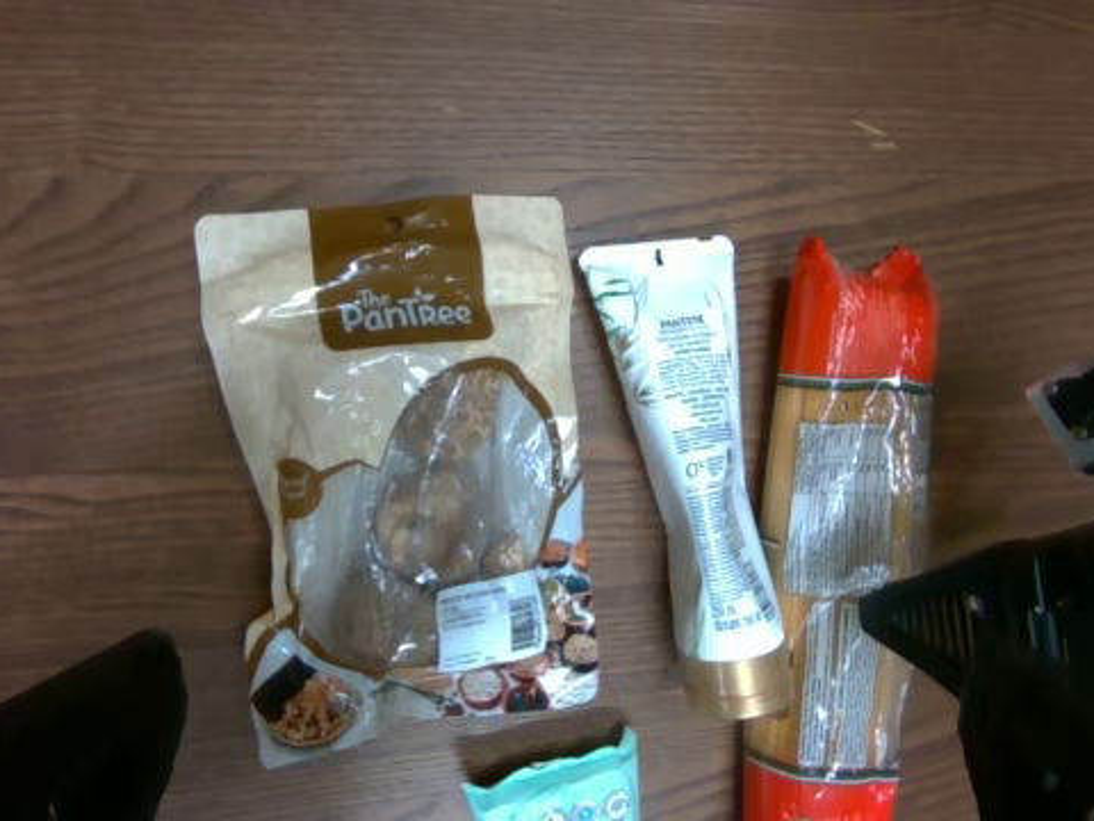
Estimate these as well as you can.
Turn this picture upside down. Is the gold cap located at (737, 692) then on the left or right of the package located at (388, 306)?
left
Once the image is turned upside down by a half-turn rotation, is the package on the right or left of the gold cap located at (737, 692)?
right
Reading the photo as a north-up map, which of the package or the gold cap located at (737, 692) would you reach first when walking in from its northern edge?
the package
